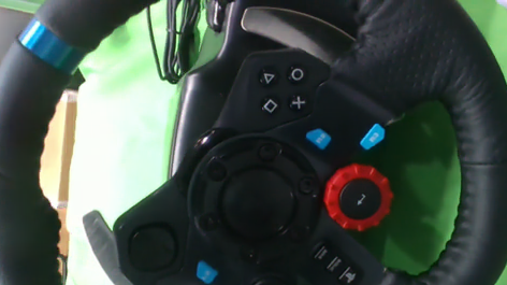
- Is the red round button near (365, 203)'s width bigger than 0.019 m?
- Yes.
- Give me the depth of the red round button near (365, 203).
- 26.0 cm.
